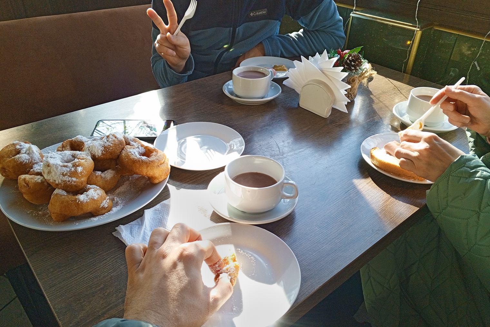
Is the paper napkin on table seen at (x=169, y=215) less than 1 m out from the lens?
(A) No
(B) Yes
B

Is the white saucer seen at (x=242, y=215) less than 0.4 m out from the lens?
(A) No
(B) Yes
A

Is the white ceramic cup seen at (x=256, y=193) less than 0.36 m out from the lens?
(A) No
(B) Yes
A

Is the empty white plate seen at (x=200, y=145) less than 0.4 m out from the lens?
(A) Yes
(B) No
B

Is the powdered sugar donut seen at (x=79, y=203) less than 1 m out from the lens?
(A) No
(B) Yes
B

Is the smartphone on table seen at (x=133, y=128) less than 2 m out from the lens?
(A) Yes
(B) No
A

